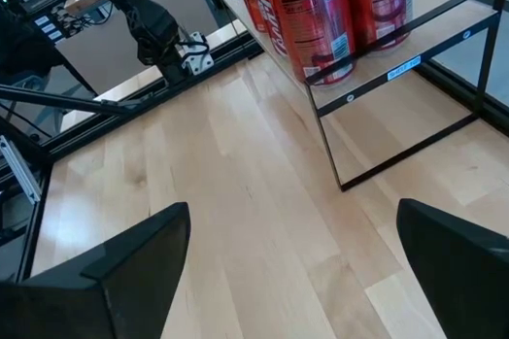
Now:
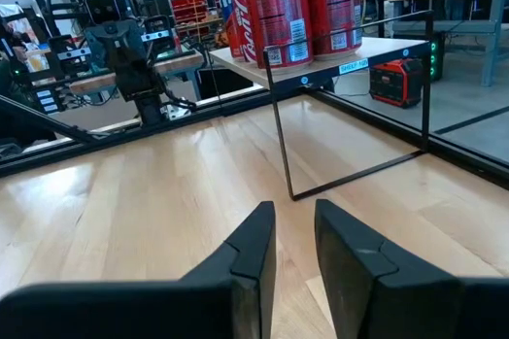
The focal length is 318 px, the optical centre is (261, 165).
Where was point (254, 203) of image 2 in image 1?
[305, 193]
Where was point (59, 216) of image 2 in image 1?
[131, 210]
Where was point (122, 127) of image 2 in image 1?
[148, 88]
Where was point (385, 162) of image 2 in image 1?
[433, 135]
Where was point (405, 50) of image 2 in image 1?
[466, 32]
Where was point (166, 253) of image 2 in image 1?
[238, 255]
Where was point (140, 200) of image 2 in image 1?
[196, 190]
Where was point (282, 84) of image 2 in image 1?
[326, 107]
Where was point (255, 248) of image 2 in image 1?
on the gripper
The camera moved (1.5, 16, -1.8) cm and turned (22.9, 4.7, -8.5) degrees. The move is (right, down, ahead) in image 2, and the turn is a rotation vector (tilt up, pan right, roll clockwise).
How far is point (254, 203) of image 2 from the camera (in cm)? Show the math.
Match in image 1: (305, 193)
Lens distortion: small
Corrected for the turn = (305, 193) rotated by (-22.9, -4.7, 8.5) degrees = (267, 338)
Shift in y = 338 − 203 = 135 px
Pixels from centre = 338 − 165 = 173 px
Depth = (focal length × move down − pixels from centre × move ahead) ÷ shift = (318 × 16 − 173 × (-1.8)) ÷ 135 = (5088 − (-311.4)) ÷ 135 = 5399.4 ÷ 135 = 40.0 cm
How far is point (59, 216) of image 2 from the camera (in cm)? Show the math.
Match in image 1: (131, 210)
Lens distortion: small
Corrected for the turn = (131, 210) rotated by (-22.9, -4.7, 8.5) degrees = (61, 333)
Shift in y = 333 − 216 = 117 px
Pixels from centre = 333 − 165 = 168 px
Depth = (focal length × move down − pixels from centre × move ahead) ÷ shift = (318 × 16 − 168 × (-1.8)) ÷ 117 = (5088 − (-302.4)) ÷ 117 = 5390.4 ÷ 117 = 46.1 cm
